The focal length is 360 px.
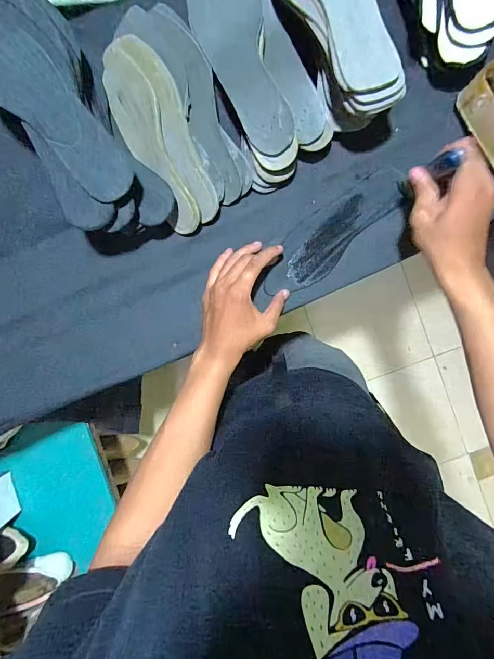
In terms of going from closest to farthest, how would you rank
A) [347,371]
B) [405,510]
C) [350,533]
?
[350,533] < [405,510] < [347,371]

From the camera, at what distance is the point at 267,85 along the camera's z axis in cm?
41.5

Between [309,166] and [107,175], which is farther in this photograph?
[309,166]

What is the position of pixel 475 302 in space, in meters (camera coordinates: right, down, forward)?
(0.240, -0.029, 0.381)

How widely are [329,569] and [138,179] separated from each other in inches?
16.77

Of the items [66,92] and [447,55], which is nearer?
[66,92]

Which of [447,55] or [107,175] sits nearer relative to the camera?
[107,175]

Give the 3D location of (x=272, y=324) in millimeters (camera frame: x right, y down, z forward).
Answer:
(33, -7, 462)

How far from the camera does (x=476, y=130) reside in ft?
1.513

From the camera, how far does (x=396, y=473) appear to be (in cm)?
34.1

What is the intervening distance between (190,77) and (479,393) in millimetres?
493

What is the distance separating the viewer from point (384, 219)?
49.5 cm

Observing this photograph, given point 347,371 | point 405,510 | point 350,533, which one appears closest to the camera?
point 350,533

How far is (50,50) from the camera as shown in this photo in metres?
0.381

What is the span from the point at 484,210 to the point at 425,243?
0.202 feet

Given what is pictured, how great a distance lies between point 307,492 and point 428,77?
53.9cm

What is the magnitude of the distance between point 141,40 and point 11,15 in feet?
0.439

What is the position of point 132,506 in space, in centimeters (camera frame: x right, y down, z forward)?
(-11.5, 17.8, 36.5)

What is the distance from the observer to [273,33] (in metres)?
0.445

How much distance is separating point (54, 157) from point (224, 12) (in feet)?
0.849

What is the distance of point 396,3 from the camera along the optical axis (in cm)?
49.0

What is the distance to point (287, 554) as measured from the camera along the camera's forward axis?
235 mm

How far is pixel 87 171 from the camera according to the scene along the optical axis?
38.8 centimetres
